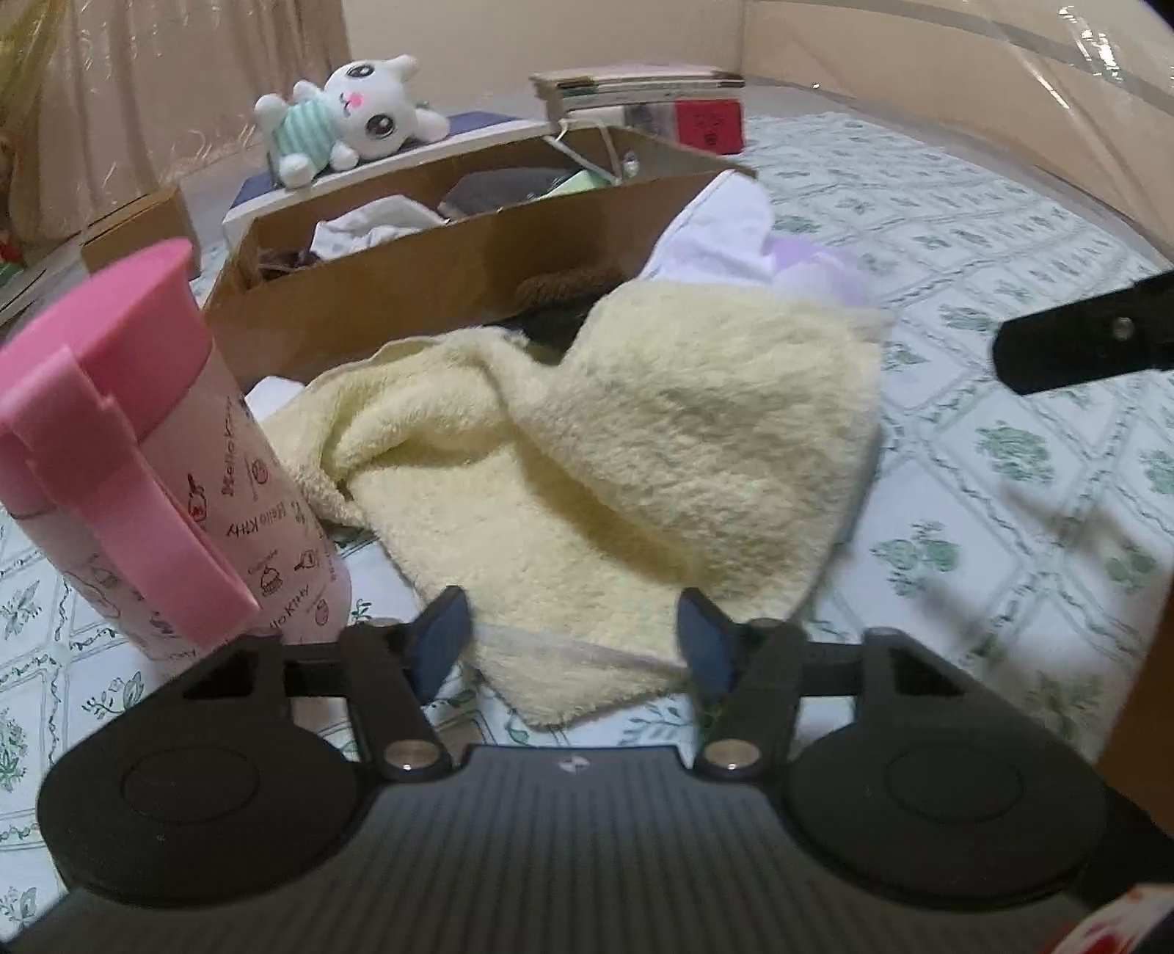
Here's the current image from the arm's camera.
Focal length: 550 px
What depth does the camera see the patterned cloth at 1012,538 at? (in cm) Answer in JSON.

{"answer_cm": 17.0}

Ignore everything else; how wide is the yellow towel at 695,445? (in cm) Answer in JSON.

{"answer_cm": 10.0}

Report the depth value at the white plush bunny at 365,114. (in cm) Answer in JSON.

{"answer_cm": 42.7}

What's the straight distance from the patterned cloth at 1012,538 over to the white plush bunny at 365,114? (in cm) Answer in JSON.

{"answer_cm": 59.4}

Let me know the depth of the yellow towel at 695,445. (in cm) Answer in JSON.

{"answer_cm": 14.9}

